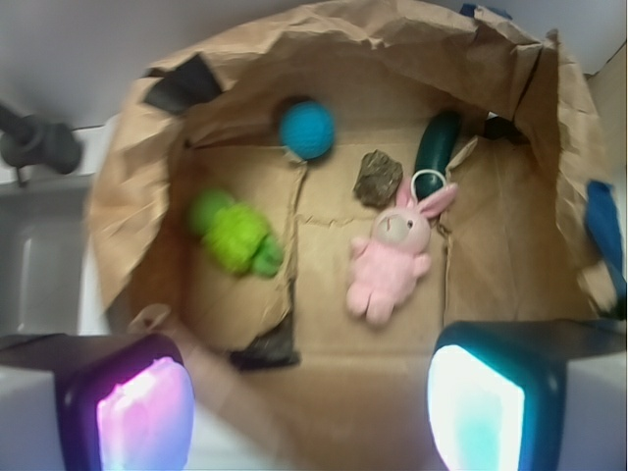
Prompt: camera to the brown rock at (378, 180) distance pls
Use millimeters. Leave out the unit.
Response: 224

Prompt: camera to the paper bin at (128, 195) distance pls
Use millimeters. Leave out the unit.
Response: 153

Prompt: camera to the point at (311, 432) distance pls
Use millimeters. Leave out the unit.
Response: 216

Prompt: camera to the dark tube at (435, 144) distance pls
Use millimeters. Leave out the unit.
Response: 229

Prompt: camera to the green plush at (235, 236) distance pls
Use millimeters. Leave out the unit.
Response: 215

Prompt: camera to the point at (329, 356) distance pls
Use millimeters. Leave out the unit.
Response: 225

